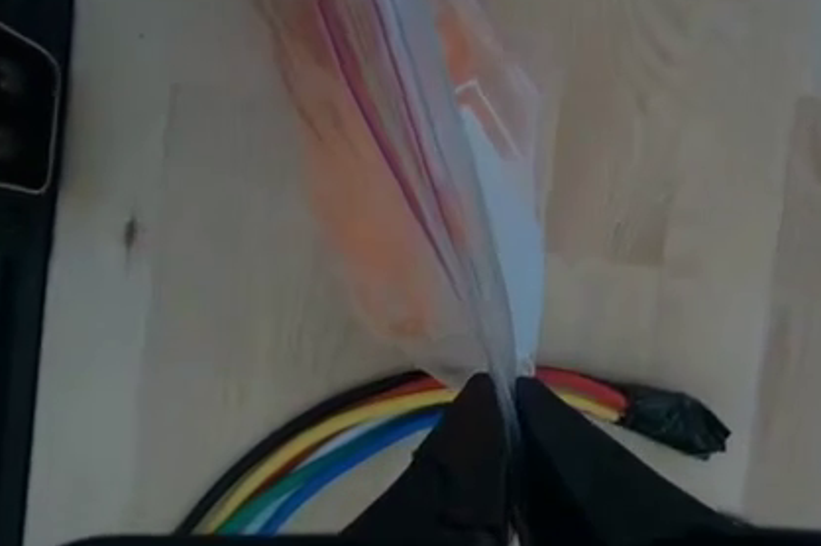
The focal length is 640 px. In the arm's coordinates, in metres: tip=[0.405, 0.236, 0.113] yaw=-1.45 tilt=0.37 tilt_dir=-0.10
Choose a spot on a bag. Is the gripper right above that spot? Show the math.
Bag: at (431, 291)
Going straight down, the gripper lands at: (440, 348)
Error right in the image ≈ -0.004 m
Error up in the image ≈ 0.020 m
Image right, in the arm's axes = (cos(yaw), sin(yaw)) = (cos(-1.45), sin(-1.45)) = (0.121, -0.993)
Image up, in the arm's axes = (-sin(yaw), cos(yaw)) = (0.993, 0.121)
Move = error right × image right + error up × image up = -0.004 × (0.121, -0.993) + 0.020 × (0.993, 0.121) = (0.019, 0.006) m
New position = tip + move = (0.405, 0.236) + (0.019, 0.006) = (0.424, 0.242) m
Distance to move = √(0.019² + 0.006²) = 0.01992 m
Lined up (within 0.02 m)? 0.01992 < 0.02, so yes
